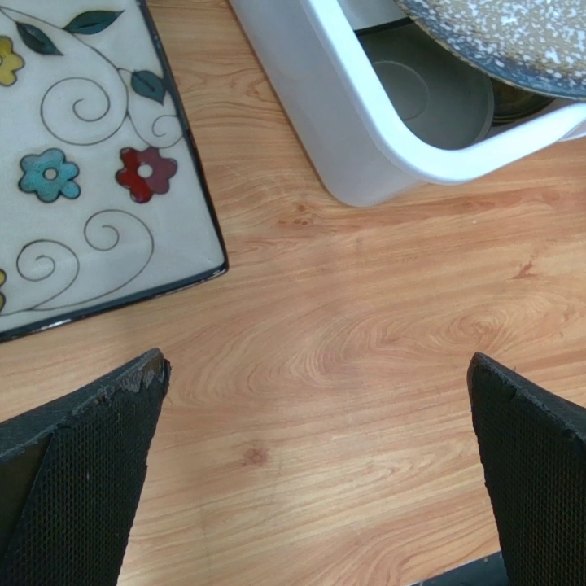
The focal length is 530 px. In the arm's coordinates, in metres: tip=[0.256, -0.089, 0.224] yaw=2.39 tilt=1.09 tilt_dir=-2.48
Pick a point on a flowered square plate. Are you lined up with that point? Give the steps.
Flowered square plate: pixel (5, 208)
Going straight down, the gripper lands at: (226, 386)
Gap right in the image ≈ -0.141 m
Gap up in the image ≈ 0.104 m
Image right, in the arm's axes = (cos(yaw), sin(yaw)) = (cos(2.39), sin(2.39)) = (-0.731, 0.683)
Image up, in the arm's axes = (-sin(yaw), cos(yaw)) = (-0.683, -0.731)
Move = gap right × image right + gap up × image up = -0.141 × (-0.731, 0.683) + 0.104 × (-0.683, -0.731) = (0.032, -0.172) m
Target = tip + move = (0.256, -0.089) + (0.032, -0.172) = (0.288, -0.261) m
Distance to move = √(0.032² + (-0.172)²) = 0.175 m
Lined up (within 0.02 m)? 0.175 ≥ 0.02, so no
